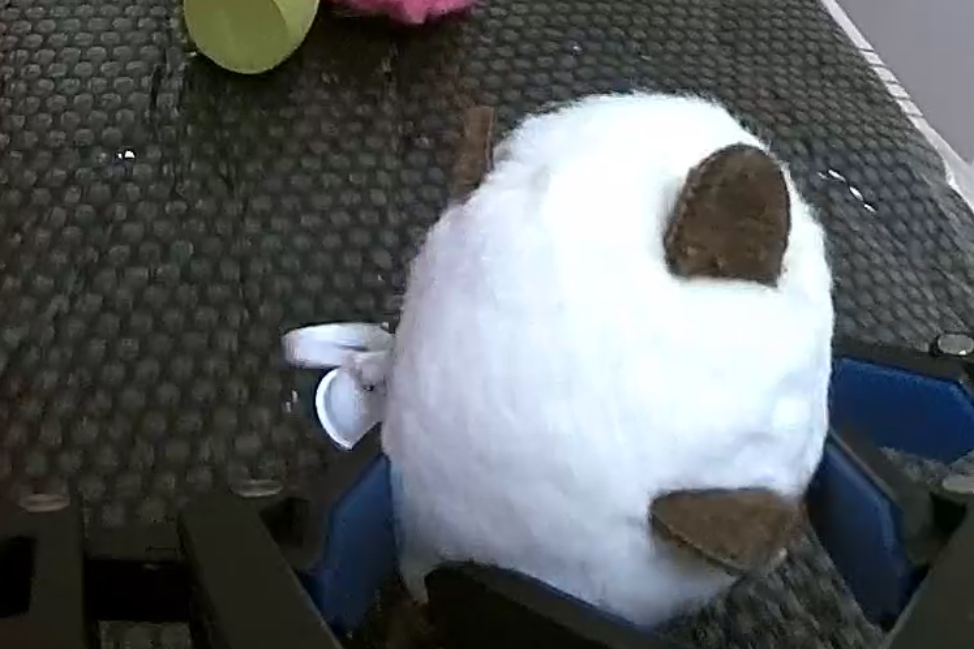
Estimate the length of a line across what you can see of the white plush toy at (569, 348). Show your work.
Physical size ≈ 5.8 cm
Edges: (399, 327), (829, 382)
Apparent size = sqrt((829 - 399)^2 + (382 - 327)^2) = 434 px
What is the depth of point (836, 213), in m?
0.318
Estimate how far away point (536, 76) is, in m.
0.314
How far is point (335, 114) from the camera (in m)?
0.274
